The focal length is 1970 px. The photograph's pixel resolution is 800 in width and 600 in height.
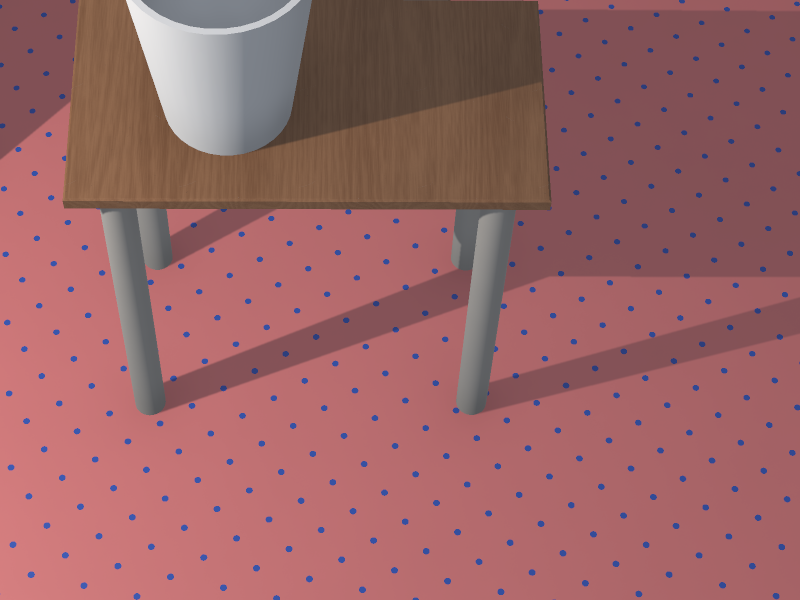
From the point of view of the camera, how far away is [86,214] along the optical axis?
111.4 cm

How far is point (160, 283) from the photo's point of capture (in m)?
1.09

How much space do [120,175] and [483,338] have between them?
0.705 ft

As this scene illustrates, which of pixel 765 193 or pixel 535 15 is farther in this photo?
pixel 765 193

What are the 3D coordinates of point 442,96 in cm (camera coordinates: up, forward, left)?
(9.3, 89.8, -1.9)

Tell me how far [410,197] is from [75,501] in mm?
278

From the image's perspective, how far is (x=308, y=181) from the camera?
0.87 meters

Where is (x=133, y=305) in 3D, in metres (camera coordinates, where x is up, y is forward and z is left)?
(-0.003, 0.951, 0.129)

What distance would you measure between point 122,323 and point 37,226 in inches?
6.38

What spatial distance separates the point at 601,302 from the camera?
109.6 cm

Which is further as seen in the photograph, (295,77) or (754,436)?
(754,436)

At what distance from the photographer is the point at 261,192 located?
86.8cm

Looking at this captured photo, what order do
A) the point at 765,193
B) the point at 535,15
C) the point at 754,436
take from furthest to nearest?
1. the point at 765,193
2. the point at 754,436
3. the point at 535,15

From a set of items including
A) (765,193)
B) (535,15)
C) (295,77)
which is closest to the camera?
(295,77)

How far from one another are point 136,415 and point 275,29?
32.2 centimetres

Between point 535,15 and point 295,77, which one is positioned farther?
point 535,15

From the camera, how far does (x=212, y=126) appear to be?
33.59 inches

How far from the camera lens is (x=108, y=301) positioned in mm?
1086

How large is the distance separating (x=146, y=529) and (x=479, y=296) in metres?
0.22

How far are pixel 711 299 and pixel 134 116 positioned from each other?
0.37m

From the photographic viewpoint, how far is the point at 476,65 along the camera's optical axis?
907 millimetres

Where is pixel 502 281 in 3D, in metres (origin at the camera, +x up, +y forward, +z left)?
(0.009, 0.942, -0.049)

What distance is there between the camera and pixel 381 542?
101.9cm
